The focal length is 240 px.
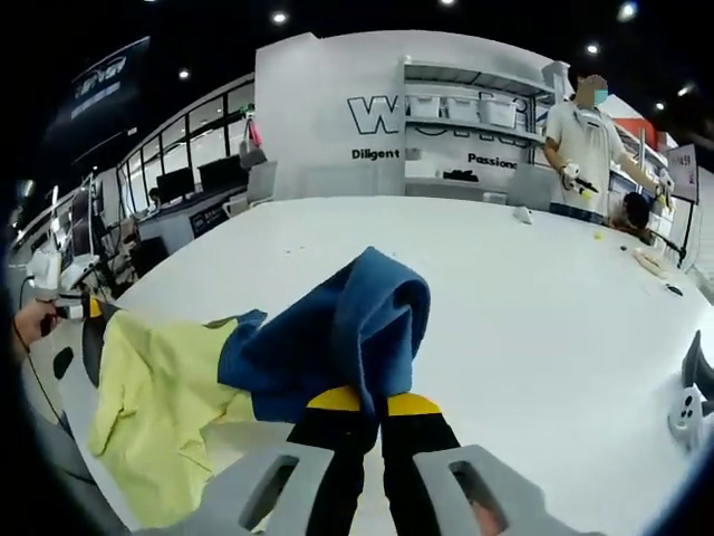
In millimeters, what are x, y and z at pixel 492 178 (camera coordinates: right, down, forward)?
(1391, -1160, 2262)

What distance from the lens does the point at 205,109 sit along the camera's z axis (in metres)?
2.403

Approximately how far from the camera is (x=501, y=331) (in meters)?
0.266

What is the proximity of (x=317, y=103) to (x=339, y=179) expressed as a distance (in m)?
1.749

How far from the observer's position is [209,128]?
8.534ft

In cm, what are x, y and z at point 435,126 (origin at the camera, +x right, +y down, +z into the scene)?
(69.5, -164.2, 208.2)

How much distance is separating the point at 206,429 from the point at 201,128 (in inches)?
179.04

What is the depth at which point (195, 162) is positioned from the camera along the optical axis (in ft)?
9.533

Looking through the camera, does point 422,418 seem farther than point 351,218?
No

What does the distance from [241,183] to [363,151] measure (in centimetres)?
145.1

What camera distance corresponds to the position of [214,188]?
243.5cm

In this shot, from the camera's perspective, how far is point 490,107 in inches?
53.94

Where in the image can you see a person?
(580, 128)

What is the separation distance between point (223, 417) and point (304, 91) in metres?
2.907

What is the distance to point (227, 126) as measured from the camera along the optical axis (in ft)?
8.493

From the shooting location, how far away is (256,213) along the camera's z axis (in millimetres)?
867

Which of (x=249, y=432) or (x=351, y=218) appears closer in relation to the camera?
(x=249, y=432)

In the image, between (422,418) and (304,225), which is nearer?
(422,418)
